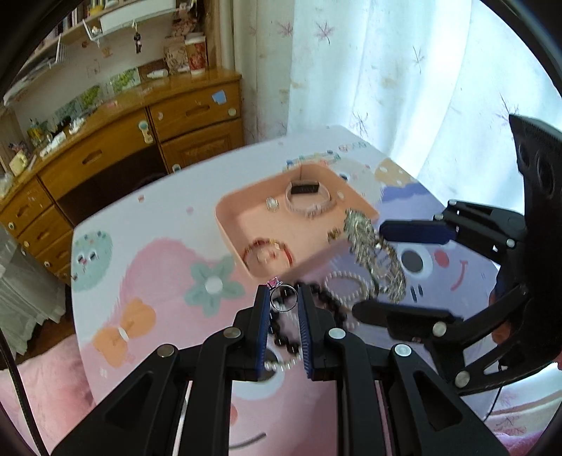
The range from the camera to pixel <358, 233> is 14.3 cm.
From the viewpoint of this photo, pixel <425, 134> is 30.8 cm away.
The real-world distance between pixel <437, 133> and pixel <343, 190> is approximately 23.4 cm.
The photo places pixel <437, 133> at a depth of 28.1 cm.
